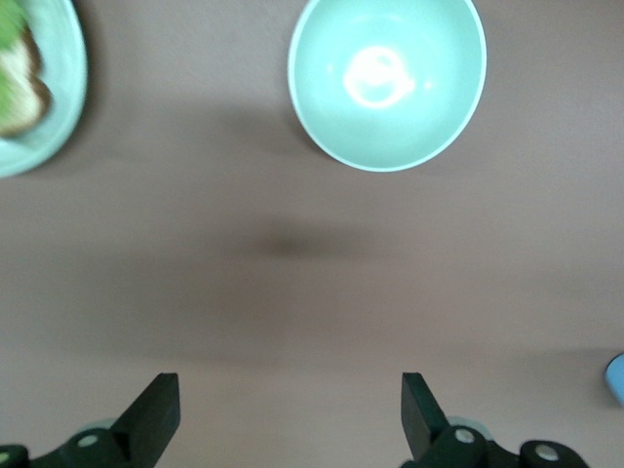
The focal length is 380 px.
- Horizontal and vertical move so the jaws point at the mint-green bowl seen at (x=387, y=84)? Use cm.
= 6.7 to the right, 17.1 up
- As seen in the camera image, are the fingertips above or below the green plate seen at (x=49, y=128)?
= below
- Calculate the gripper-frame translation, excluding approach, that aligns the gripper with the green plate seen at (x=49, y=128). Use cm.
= 19.9 to the left, 13.7 up
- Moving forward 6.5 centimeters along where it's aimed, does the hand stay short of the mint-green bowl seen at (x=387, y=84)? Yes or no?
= yes
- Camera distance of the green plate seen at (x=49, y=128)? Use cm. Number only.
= 29.5
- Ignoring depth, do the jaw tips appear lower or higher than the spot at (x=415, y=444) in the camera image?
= higher
